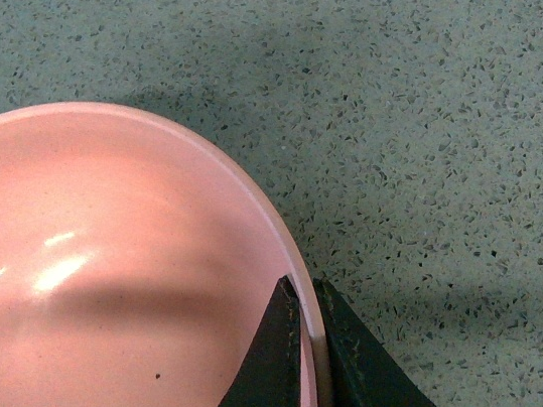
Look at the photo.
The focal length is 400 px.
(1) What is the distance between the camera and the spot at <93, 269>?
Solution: The camera is 13.9 cm from the spot at <93, 269>.
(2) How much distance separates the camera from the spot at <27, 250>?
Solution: The camera is 13.4 cm from the spot at <27, 250>.
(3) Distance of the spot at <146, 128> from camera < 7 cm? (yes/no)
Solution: no
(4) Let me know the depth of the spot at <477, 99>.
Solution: 15.2 cm.
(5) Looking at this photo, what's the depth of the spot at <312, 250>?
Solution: Close to 14.4 cm.
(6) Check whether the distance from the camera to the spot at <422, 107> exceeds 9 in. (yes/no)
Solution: no
